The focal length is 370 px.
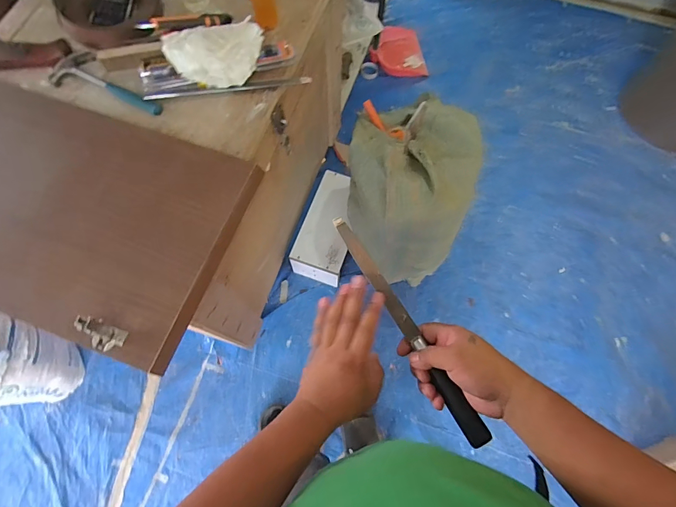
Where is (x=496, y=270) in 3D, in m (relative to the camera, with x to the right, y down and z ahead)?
(0.621, 0.065, 1.450)

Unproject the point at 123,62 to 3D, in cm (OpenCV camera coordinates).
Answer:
(-42.6, -37.9, 73.6)

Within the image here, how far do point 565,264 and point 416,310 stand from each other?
2.011 ft

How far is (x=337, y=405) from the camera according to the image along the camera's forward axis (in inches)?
16.47

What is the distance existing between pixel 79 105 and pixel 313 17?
53.4 cm

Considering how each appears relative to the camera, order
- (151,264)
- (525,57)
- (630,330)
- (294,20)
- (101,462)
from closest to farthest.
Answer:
(151,264) < (294,20) < (101,462) < (630,330) < (525,57)

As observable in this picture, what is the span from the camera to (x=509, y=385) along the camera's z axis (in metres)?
0.372

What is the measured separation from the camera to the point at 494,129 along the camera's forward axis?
5.745ft

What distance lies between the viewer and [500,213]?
1.501m

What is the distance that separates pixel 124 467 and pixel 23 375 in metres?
0.421

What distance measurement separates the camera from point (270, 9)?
2.622ft

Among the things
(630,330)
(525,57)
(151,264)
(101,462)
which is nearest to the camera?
(151,264)

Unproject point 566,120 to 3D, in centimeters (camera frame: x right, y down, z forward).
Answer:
(104.6, -61.1, 169.5)

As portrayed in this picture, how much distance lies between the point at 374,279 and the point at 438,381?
0.482 ft

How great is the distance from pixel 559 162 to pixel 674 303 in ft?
2.280

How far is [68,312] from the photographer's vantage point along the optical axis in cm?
57.3

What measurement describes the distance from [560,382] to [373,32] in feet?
5.063

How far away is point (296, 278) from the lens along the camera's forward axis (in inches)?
54.88

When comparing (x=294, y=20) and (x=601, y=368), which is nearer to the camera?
(x=294, y=20)

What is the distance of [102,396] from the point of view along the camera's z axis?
49.74 inches

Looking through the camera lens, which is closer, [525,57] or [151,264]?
[151,264]

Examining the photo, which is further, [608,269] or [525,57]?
[525,57]

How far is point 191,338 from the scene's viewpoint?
4.280 ft
